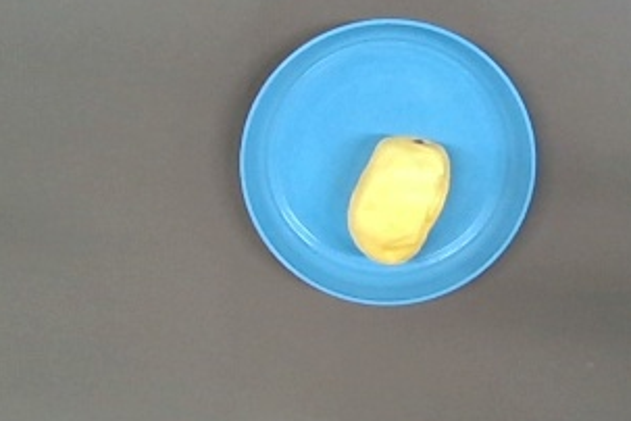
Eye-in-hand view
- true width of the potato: 5.7 cm
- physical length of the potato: 8.7 cm
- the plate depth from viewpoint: 54.8 cm
